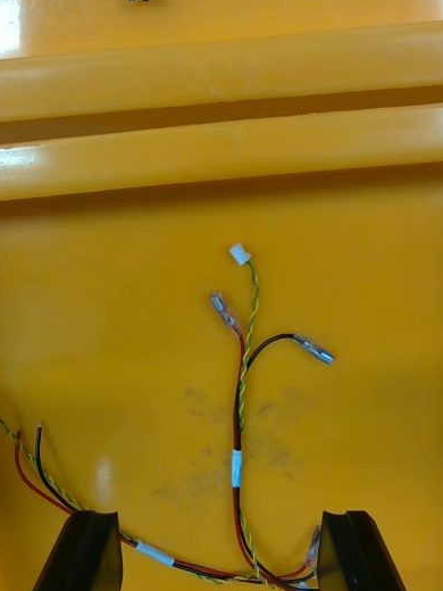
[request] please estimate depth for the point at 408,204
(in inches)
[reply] Approximately 7.5 inches.
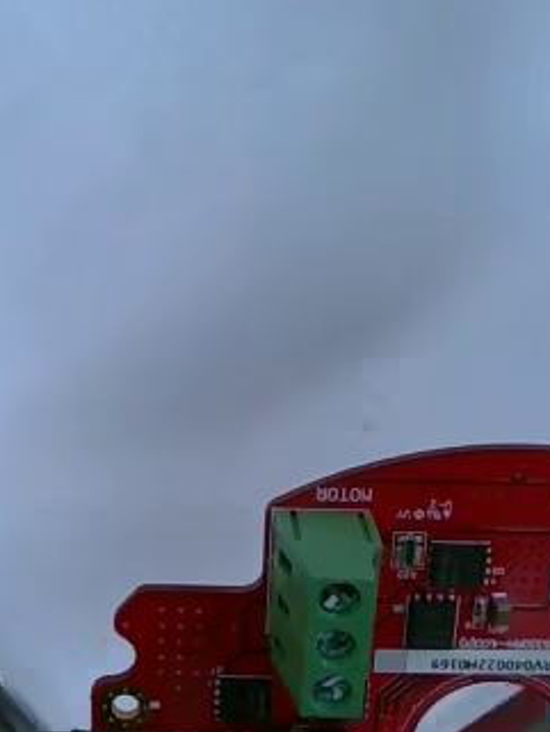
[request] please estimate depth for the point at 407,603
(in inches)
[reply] Approximately 4.3 inches.
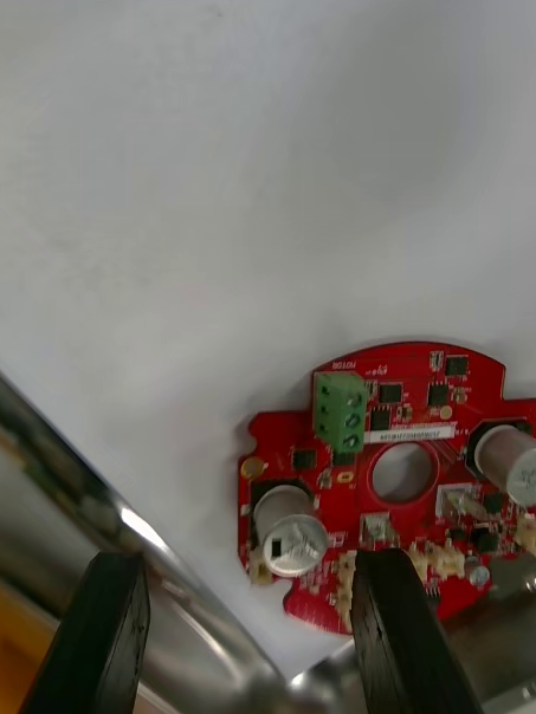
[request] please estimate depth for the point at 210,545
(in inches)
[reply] Approximately 5.4 inches.
